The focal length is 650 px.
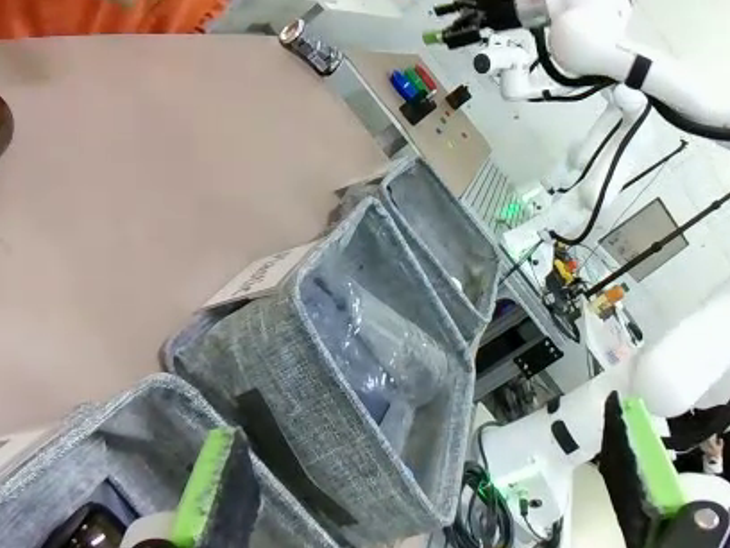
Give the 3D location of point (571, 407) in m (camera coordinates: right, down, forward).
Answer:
(0.322, 0.211, 0.968)

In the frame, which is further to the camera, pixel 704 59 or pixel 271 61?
pixel 704 59

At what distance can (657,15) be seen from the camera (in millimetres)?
2888

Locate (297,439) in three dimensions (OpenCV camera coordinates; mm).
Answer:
(-46, 112, 430)

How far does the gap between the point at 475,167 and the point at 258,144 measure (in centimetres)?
176.5

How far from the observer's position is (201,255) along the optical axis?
0.57 meters

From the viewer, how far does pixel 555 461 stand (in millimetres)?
966

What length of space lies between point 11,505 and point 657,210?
2.63 metres

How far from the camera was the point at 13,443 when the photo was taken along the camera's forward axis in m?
0.28

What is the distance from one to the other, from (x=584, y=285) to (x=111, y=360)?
217.8 cm

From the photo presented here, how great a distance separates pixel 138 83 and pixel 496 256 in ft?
2.00

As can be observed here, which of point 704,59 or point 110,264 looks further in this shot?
point 704,59

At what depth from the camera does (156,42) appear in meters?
0.72

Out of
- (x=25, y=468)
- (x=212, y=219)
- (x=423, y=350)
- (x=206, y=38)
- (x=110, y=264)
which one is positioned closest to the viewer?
(x=25, y=468)

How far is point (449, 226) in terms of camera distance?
103.4cm

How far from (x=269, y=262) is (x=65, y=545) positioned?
13.42 inches

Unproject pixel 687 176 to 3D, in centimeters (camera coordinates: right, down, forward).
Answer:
(168.6, -50.6, 308.1)

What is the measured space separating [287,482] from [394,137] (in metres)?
1.64

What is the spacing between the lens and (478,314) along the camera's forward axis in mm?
783

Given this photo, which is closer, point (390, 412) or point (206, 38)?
point (390, 412)

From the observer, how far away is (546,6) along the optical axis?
3.024 feet

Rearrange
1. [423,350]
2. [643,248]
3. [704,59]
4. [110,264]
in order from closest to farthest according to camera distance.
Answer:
[110,264] < [423,350] < [643,248] < [704,59]

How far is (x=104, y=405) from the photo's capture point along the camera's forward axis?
303 millimetres
